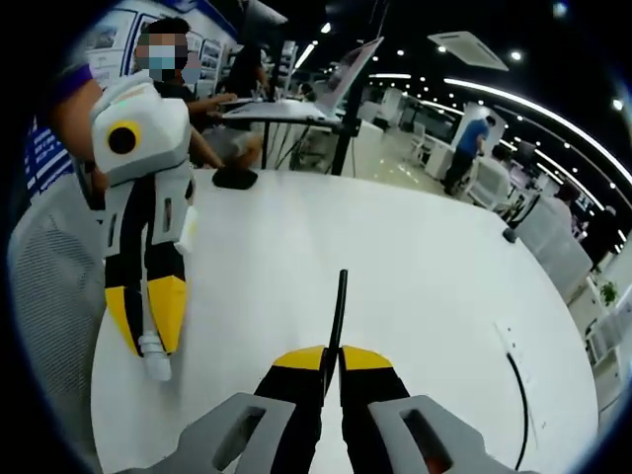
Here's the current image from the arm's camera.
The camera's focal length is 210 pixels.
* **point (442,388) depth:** 7 in
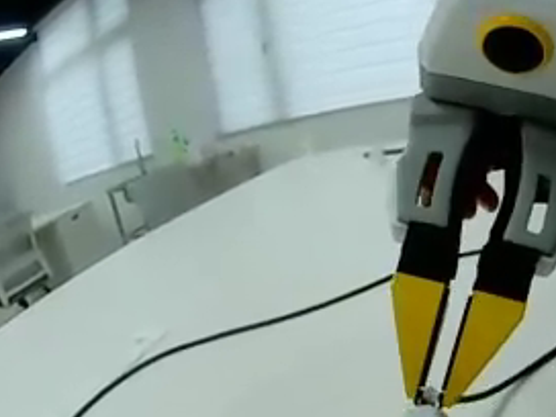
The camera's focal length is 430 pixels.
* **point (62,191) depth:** 191 in
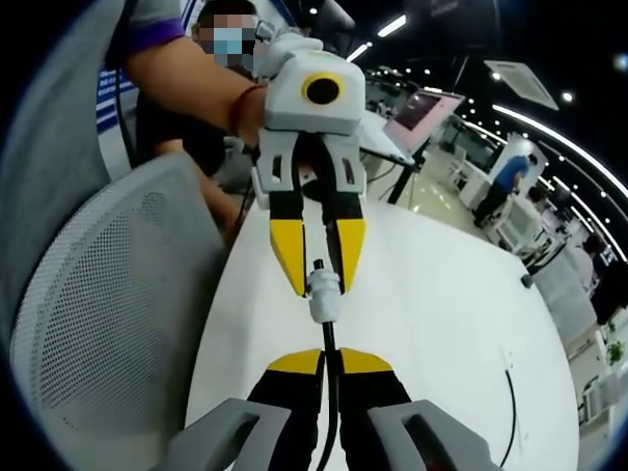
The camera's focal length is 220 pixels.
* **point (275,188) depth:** 6 in
